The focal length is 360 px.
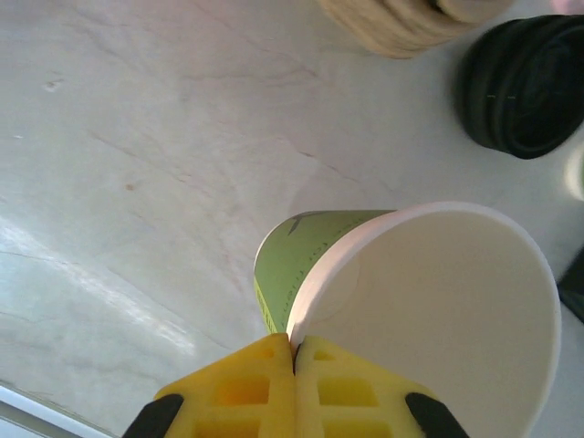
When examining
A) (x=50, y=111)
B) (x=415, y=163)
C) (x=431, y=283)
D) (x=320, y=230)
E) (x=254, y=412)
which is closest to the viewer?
(x=254, y=412)

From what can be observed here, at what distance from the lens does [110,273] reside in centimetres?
23.0

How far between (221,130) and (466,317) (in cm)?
17.7

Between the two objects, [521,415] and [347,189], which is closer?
[521,415]

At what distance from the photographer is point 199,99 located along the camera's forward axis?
22.8cm

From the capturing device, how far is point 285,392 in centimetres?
6.4

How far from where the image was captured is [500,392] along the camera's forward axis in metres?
0.12

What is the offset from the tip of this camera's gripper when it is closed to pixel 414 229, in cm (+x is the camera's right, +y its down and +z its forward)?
(4.6, -3.2, 4.0)

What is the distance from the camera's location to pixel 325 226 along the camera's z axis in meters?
0.11

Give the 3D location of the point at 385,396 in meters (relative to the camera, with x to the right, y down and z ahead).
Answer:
(0.017, 0.031, 0.062)

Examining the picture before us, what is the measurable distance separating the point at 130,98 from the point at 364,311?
18.3cm

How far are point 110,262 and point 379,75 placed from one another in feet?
0.74

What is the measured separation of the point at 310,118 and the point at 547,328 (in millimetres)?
184

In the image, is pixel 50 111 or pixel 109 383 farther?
pixel 109 383

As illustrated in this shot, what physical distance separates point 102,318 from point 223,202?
10.9 centimetres

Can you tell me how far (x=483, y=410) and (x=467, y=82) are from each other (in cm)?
22.5

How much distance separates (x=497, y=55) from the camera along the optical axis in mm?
238

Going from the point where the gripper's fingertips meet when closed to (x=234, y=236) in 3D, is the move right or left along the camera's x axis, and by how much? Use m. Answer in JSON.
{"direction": "left", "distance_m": 0.039}

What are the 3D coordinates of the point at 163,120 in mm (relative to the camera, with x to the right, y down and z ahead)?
(-78, -62, 224)

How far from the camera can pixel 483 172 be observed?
0.975 ft

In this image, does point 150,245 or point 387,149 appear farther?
point 387,149

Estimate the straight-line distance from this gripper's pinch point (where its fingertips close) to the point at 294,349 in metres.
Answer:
0.01

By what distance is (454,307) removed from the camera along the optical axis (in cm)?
13.7

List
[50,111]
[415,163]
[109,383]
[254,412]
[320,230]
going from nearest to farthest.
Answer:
[254,412] → [320,230] → [50,111] → [109,383] → [415,163]

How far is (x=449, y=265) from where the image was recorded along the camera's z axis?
5.26 inches

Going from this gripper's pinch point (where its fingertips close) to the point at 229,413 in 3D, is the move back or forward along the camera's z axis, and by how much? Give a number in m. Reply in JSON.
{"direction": "back", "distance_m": 0.035}

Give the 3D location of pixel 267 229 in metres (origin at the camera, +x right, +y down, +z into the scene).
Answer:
(-0.014, 0.007, 0.254)
